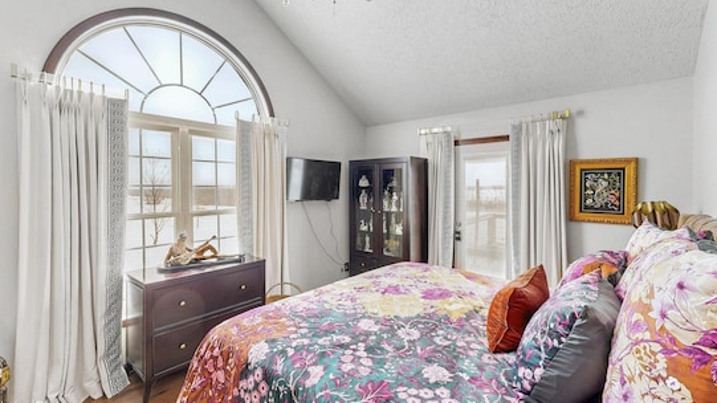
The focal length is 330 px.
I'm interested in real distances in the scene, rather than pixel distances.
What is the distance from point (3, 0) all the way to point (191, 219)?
1842mm

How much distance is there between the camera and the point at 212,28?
305 cm

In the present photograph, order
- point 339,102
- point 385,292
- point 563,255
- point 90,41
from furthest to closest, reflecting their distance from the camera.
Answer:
point 339,102 > point 563,255 > point 90,41 > point 385,292

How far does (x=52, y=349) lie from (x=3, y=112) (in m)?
1.53

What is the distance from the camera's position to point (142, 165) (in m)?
2.78

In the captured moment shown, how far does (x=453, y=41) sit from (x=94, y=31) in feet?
9.27

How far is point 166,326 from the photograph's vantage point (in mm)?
2374

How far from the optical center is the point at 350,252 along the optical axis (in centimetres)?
431

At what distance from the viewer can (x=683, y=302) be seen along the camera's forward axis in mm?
707

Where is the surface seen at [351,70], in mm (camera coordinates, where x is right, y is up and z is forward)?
(-64, 1477, 3666)

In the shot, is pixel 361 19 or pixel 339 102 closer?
pixel 361 19

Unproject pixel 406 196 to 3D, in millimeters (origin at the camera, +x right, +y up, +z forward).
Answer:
(556, 59, 3737)

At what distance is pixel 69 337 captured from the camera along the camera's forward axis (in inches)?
90.9

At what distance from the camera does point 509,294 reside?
1.36 m

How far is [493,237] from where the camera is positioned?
3.55 metres

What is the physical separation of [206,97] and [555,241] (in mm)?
3543

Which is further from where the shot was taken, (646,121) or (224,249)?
(224,249)

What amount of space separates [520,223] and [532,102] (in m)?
1.21

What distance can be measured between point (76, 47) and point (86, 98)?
437mm

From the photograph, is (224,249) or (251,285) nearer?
(251,285)

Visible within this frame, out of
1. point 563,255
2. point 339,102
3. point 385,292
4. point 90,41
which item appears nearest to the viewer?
point 385,292

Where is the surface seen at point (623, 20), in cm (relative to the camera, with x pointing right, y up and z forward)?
(190, 129, 222)

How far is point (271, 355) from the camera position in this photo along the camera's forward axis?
1409 millimetres
